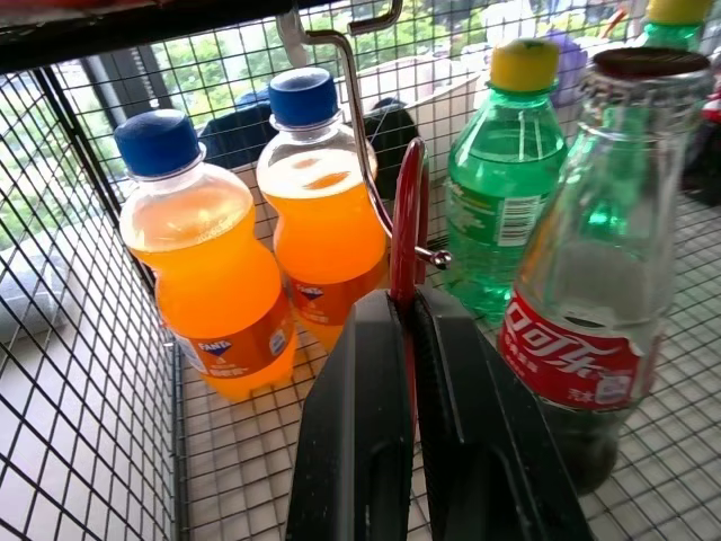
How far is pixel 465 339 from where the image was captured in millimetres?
74

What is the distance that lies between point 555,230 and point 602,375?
0.053 meters

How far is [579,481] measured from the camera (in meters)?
0.198

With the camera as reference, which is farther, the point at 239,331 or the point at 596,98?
the point at 239,331

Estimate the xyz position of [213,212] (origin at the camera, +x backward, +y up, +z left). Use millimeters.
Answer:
(-187, 25, 63)

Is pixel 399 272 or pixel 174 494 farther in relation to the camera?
pixel 174 494

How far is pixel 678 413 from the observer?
226 millimetres

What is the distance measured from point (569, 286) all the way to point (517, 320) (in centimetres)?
2.7

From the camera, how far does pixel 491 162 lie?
219 millimetres

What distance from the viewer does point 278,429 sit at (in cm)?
23.9

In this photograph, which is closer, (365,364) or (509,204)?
(365,364)

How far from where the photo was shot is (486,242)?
0.242m

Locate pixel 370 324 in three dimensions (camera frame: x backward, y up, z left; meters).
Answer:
(-0.076, -0.009, -0.001)

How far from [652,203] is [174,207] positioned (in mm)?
170

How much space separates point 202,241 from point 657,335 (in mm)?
168

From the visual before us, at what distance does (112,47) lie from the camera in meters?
0.067

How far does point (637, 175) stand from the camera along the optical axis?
12.4 cm

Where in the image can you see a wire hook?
(358, 114)
